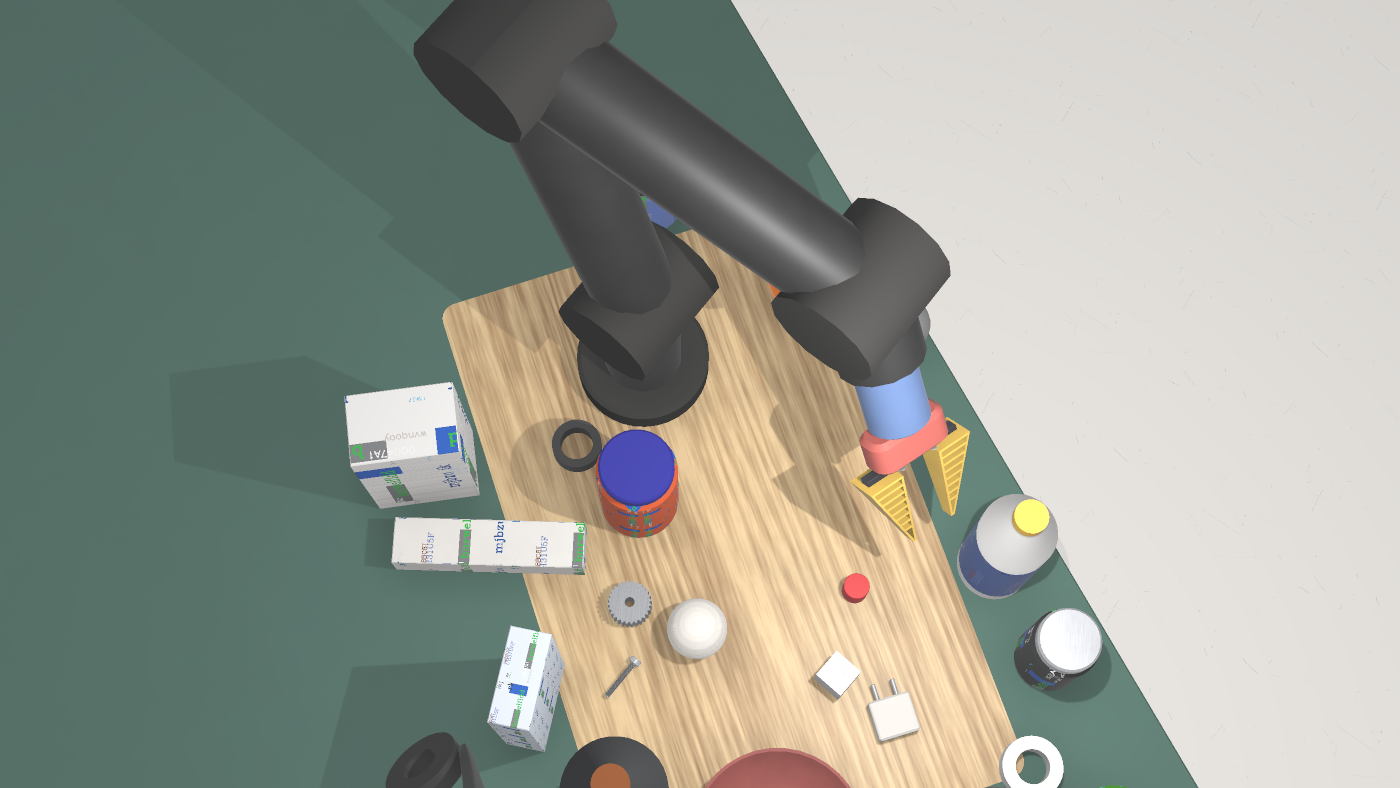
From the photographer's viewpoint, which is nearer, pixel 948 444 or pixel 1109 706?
pixel 948 444

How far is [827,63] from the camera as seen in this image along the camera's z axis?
103.98 inches

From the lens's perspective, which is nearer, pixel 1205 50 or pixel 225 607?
pixel 225 607

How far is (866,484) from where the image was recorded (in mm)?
1499

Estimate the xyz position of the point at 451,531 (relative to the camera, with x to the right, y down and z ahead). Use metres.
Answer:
(-0.236, 0.131, 1.689)

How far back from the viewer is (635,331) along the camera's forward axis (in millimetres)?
1540

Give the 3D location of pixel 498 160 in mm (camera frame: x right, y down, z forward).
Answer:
(-209, -242, 1840)

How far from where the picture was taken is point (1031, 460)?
2465 mm

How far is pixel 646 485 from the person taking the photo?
5.245ft

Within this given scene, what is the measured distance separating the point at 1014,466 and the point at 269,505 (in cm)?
112.5

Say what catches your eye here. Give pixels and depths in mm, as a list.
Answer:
- ball [697,628]: 1642 mm
- plug [892,714]: 1661 mm

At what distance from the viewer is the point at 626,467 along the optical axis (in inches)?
63.13

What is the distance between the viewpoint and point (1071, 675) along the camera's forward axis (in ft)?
5.234

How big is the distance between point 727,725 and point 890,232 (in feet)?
1.773

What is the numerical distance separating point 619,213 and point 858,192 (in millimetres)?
1211

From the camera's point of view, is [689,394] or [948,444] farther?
[689,394]

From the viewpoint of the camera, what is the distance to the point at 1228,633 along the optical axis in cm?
239.7

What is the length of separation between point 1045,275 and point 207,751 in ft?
4.579
